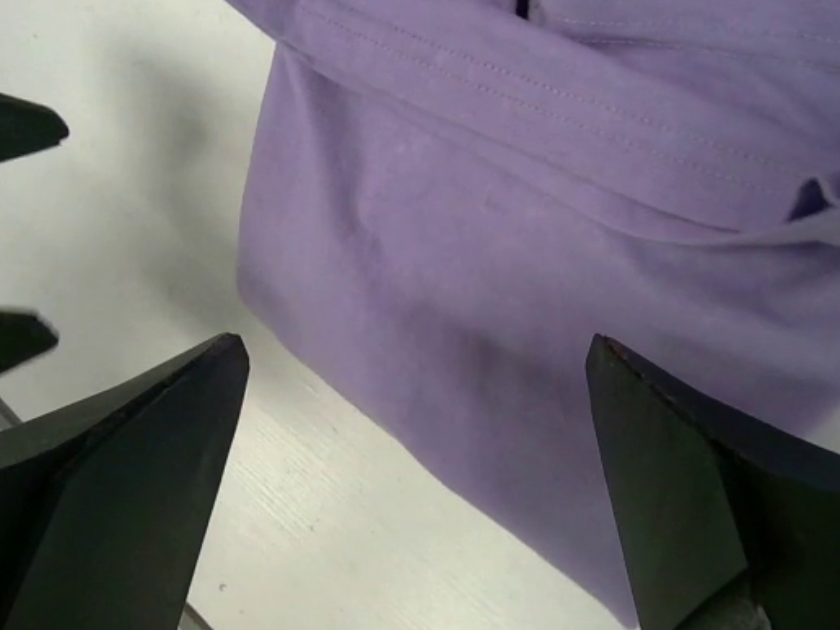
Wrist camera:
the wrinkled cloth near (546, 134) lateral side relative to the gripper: Right
